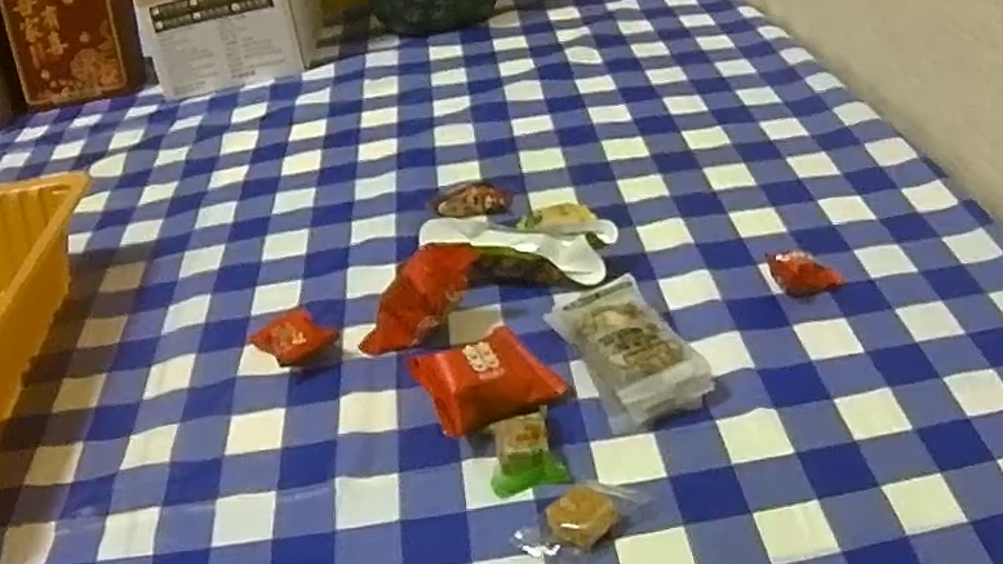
Query: Printing this photo line by line beginning at the top, would the small red packet at pixel (493, 380) start printing earlier than the red wrapper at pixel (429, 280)?
Result: no
Query: Measuring in pixels up from the bottom edge of the photo, is the small red packet at pixel (493, 380) at a greater height than the red wrapper?
Result: no
